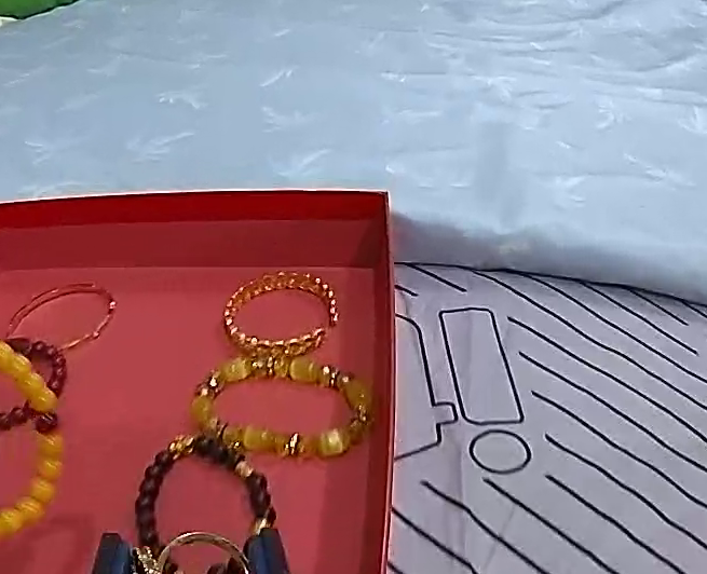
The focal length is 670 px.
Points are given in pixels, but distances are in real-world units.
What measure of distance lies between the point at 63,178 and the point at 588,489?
34.4cm

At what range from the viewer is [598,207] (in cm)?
37.1

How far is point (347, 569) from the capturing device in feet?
0.733

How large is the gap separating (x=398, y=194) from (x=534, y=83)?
0.774 ft

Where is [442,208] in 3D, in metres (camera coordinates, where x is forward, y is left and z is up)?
(0.361, -0.049, 0.043)

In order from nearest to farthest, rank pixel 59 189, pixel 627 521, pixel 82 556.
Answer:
pixel 82 556
pixel 627 521
pixel 59 189

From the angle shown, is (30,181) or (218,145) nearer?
(30,181)

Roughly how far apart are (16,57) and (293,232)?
48.5cm

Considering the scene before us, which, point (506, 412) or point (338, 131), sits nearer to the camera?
point (506, 412)

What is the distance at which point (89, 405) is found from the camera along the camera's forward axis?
28.6cm

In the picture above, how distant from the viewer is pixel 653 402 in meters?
0.293

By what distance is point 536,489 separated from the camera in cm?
25.4

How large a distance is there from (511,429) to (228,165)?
0.233 m

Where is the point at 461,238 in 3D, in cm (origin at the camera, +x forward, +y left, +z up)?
(35.4, -5.8, 2.6)

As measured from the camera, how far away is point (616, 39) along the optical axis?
685 mm

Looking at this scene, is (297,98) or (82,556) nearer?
(82,556)

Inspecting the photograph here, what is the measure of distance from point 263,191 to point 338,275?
6.0 cm

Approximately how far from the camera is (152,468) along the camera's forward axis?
25.3 cm

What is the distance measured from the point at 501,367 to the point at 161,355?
163mm

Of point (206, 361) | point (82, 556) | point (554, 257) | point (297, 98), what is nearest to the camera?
point (82, 556)

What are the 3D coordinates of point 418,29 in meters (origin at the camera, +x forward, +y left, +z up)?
(0.638, -0.075, 0.257)

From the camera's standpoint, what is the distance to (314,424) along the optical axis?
0.279m

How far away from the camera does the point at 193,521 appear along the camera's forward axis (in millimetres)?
236
